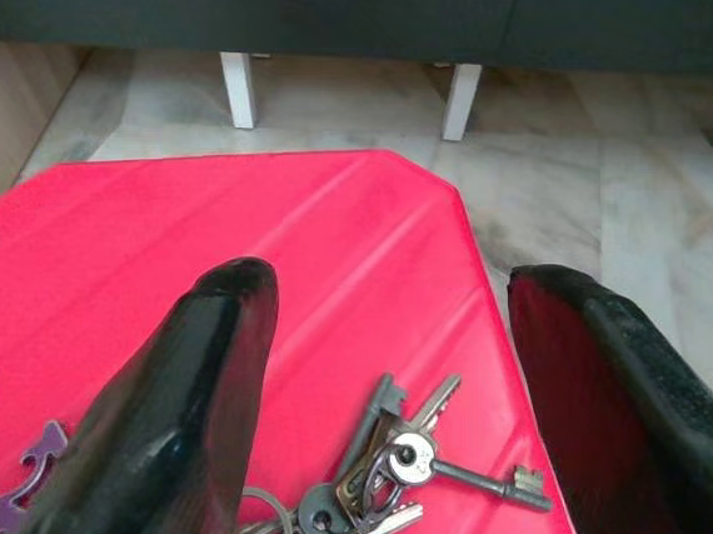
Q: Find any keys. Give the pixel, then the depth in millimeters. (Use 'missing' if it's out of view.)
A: (388, 469), 181mm
